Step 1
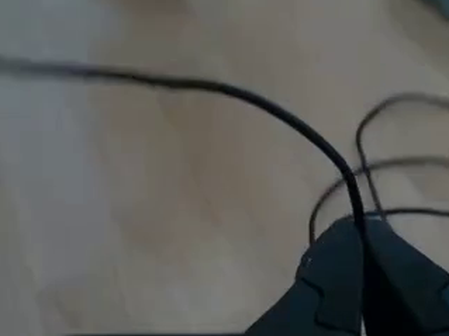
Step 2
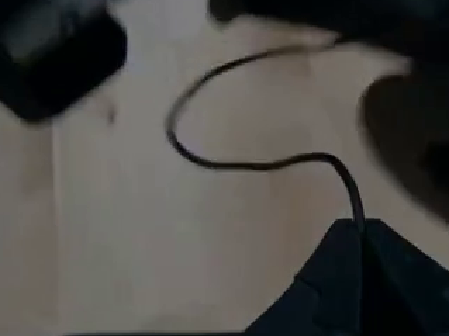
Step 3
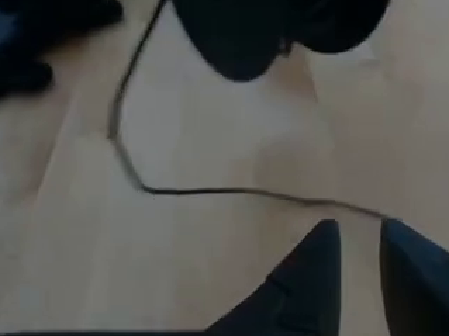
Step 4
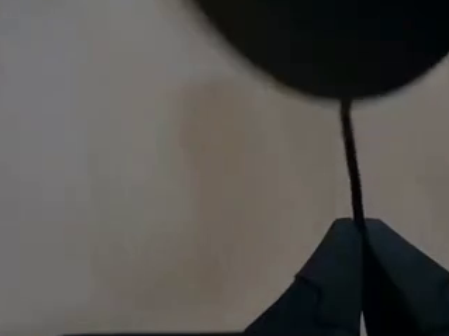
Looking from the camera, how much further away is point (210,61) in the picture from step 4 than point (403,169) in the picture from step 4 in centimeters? 5.1
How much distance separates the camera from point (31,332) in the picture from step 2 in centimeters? 26.4
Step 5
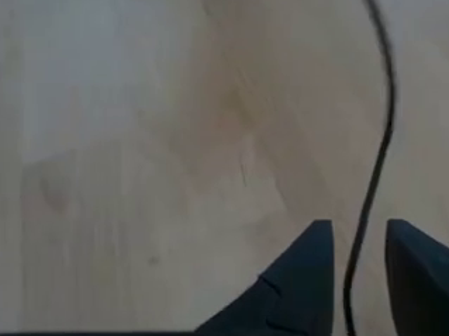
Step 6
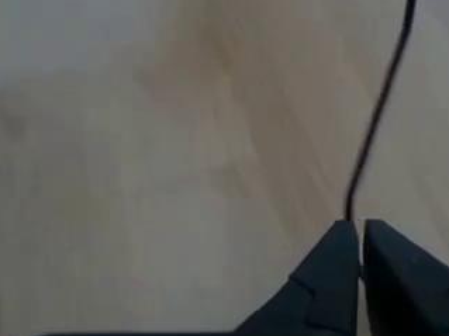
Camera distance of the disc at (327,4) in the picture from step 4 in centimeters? 5.8
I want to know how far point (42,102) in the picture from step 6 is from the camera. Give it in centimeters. 17.1
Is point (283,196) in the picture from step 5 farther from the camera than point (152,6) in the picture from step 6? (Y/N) N
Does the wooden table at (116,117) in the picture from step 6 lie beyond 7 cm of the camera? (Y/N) Y
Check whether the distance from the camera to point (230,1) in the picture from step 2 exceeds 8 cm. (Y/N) Y
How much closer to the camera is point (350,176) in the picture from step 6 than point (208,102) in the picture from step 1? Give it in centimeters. 11.5
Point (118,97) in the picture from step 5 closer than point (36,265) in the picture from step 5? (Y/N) N
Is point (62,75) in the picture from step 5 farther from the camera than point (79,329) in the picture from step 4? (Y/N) Y
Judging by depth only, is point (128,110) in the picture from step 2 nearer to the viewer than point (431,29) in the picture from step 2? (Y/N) N
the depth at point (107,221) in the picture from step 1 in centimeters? 23.4
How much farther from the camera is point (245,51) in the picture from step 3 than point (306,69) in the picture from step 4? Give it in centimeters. 5.9
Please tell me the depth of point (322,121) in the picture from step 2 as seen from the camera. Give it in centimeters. 27.9
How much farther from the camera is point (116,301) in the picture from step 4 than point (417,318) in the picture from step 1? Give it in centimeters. 12.1
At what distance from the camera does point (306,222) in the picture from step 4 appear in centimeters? 18.1
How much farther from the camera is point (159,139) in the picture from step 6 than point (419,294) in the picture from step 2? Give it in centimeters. 9.2
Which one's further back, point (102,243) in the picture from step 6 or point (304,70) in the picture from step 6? point (304,70) in the picture from step 6
